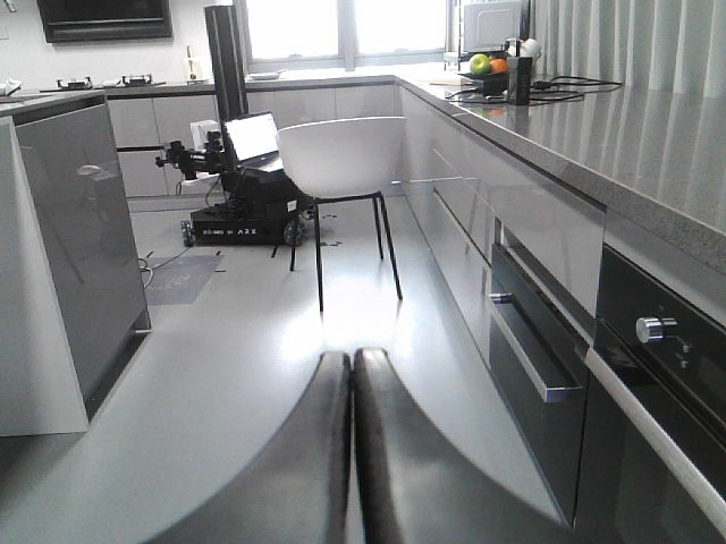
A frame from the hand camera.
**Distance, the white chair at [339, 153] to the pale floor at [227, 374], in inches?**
38.0

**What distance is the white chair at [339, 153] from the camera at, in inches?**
89.9

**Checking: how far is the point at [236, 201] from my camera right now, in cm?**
333.3

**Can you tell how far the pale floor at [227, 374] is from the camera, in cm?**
194.1

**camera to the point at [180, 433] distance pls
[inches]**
64.7

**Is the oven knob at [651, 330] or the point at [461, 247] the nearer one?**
oven knob at [651, 330]

